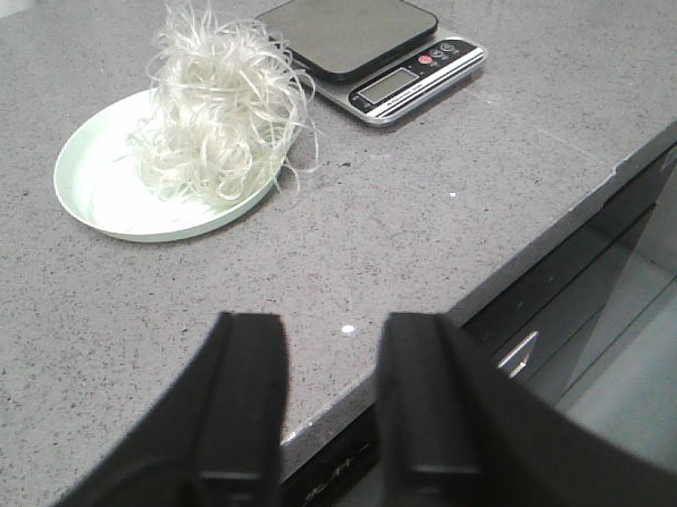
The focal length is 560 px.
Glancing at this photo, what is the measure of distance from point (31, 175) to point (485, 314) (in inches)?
14.94

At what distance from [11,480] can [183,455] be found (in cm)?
28.8

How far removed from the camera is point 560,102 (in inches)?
18.75

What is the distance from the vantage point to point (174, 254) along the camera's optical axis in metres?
0.393

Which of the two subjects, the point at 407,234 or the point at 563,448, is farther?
the point at 407,234

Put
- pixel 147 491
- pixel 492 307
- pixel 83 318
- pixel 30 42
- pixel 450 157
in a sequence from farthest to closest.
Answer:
pixel 30 42
pixel 450 157
pixel 492 307
pixel 83 318
pixel 147 491

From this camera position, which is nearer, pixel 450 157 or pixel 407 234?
pixel 407 234

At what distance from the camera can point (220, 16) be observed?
61.7 centimetres

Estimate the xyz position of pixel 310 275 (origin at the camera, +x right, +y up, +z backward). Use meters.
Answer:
(-0.019, -0.014, -0.374)

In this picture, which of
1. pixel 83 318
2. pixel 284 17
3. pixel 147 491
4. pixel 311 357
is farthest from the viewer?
pixel 284 17

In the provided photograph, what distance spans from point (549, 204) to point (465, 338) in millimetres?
327

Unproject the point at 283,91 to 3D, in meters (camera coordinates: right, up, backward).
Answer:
(-0.039, 0.116, -0.392)

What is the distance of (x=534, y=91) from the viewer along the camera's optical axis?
0.490m

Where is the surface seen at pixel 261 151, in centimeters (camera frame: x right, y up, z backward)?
(-5.5, 7.3, -39.4)

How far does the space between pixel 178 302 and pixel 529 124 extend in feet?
1.023

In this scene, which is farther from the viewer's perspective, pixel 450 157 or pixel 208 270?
pixel 450 157

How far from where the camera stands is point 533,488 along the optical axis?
68 millimetres

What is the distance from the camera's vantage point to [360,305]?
0.356 metres

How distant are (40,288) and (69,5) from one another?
44.8cm

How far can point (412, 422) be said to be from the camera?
0.087 m

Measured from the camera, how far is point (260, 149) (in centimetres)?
39.3

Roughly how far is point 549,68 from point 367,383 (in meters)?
0.353

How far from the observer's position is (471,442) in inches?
3.34
